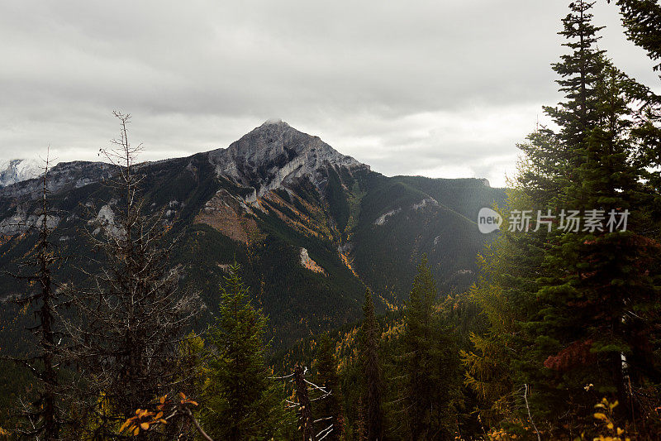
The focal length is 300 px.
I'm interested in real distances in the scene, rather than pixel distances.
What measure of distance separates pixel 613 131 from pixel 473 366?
1103cm

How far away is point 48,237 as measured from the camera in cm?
1348

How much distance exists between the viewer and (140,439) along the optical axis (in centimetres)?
760

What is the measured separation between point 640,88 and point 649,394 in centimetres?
834

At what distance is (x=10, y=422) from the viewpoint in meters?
12.1

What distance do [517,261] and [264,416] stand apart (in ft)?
40.8

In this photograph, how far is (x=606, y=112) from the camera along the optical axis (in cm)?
806

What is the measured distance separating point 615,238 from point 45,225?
1993 centimetres

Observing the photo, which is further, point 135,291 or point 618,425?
point 135,291

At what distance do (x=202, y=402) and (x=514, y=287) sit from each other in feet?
42.1

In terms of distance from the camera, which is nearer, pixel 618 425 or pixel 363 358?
pixel 618 425

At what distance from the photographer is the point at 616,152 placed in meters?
7.14

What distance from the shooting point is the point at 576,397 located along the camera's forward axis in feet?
26.1

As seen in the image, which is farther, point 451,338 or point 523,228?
point 451,338

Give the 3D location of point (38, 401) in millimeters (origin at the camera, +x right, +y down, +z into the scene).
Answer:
(-11318, 7012, 11539)

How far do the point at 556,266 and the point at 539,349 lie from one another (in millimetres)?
2275

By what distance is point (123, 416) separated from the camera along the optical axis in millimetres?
7770

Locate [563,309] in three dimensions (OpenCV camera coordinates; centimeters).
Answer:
(601, 228, 770)

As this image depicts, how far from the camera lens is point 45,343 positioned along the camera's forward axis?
9.34 meters

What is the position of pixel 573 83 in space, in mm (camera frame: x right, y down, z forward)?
(9626, -5412, 11820)

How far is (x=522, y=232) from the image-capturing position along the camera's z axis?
463 inches

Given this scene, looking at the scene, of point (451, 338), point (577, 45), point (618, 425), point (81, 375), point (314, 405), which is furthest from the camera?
point (314, 405)

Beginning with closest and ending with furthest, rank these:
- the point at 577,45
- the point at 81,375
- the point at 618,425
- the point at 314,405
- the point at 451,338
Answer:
the point at 618,425
the point at 81,375
the point at 577,45
the point at 451,338
the point at 314,405
